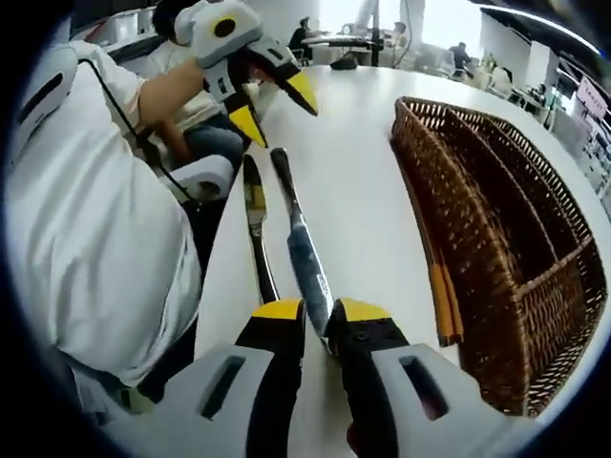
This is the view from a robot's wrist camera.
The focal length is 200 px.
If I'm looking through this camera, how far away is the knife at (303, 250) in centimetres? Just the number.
14.5

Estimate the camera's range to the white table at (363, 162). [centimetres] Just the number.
20.8

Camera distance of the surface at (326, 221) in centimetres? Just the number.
16.3

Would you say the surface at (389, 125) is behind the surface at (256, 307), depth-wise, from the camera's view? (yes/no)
yes

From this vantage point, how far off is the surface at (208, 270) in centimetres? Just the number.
13.9

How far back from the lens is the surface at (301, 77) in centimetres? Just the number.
16.5

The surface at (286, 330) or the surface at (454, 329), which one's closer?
surface at (286, 330)

